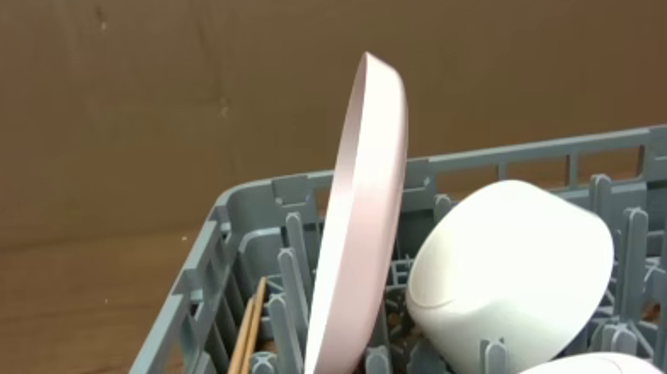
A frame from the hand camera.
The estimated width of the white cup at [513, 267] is 106 millimeters.
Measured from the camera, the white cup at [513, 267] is 268 millimeters away.
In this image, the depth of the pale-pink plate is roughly 222 millimeters.
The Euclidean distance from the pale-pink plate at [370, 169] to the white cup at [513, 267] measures 98 millimeters.
